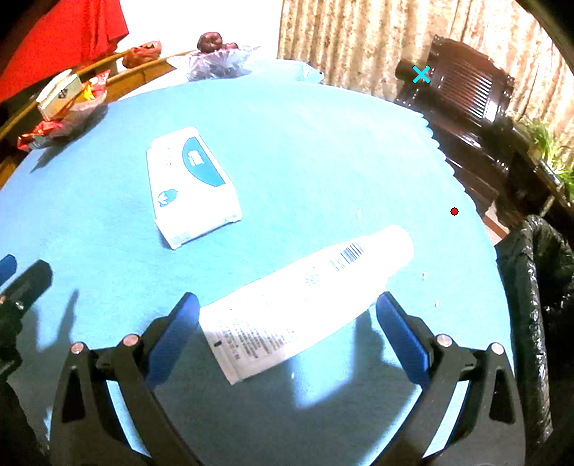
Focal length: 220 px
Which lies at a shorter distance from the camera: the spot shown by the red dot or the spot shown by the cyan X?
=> Going with the spot shown by the red dot.
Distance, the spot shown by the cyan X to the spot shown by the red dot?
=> Close to 107.3 cm.
